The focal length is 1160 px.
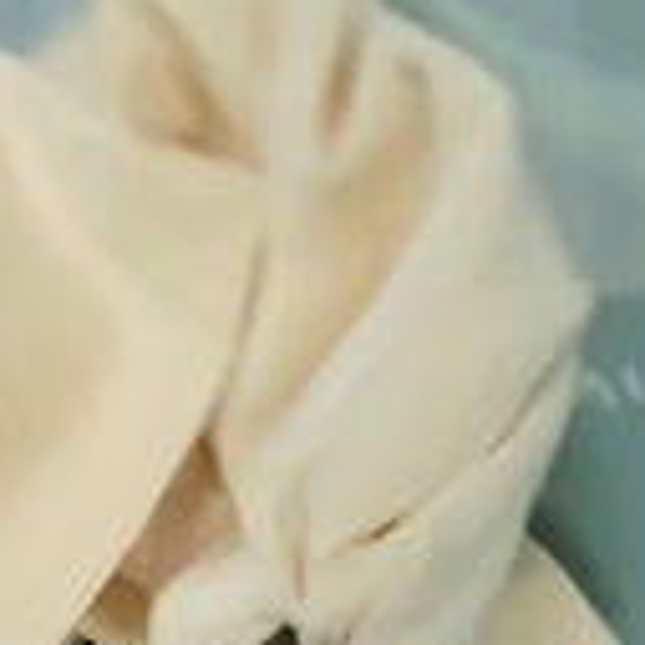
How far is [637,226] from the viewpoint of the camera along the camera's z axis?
23.0cm

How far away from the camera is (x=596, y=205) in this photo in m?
0.235

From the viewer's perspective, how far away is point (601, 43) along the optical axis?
0.763 feet

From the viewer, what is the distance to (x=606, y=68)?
23.2cm

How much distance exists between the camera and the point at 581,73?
0.237 meters

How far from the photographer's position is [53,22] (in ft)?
1.173

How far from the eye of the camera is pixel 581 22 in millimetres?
236

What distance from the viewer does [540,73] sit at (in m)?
0.244

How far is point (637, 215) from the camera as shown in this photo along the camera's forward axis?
230 mm
